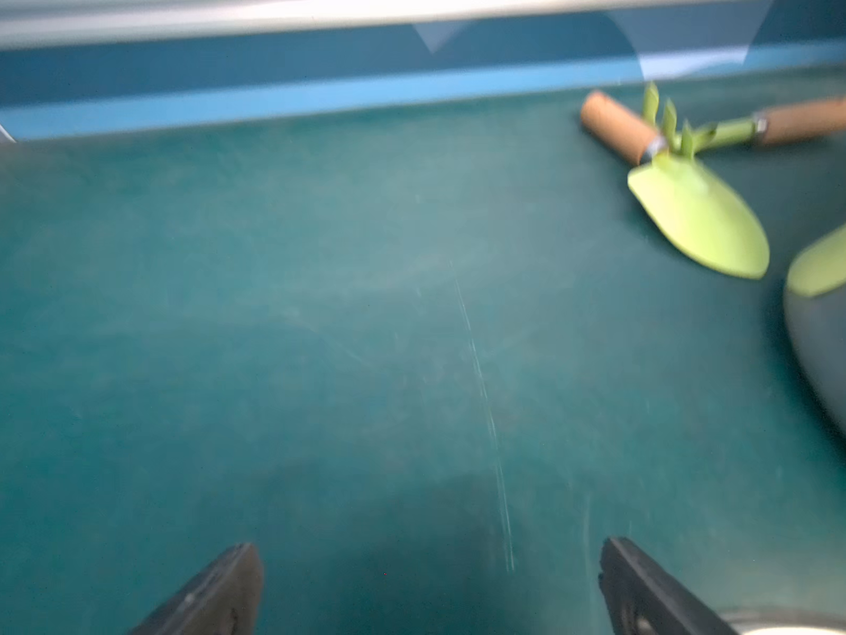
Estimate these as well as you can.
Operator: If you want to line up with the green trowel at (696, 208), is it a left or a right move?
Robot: right
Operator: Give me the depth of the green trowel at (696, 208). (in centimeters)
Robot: approx. 23 cm
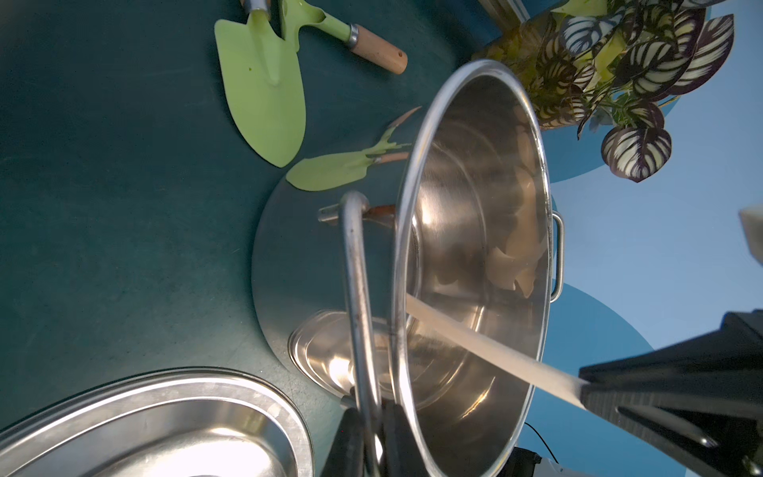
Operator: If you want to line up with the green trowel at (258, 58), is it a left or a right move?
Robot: left
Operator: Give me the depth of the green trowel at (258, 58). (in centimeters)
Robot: approx. 22 cm
